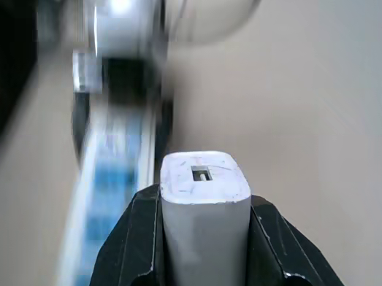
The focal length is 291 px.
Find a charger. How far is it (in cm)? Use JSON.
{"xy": [203, 214], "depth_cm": 6.7}
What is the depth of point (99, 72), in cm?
22.1
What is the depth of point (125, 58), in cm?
21.4
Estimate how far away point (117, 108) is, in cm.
23.8
